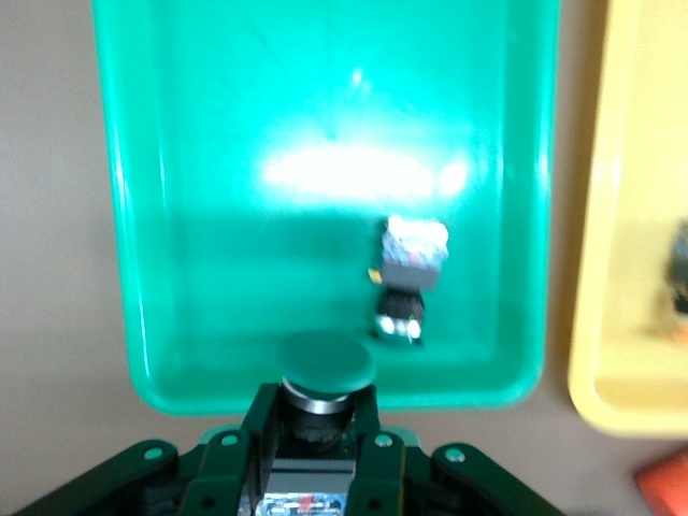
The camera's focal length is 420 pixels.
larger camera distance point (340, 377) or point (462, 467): point (340, 377)
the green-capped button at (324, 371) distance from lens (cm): 14.6
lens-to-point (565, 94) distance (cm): 25.0
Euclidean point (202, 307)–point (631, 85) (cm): 30.3
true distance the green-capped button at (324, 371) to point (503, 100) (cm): 20.2
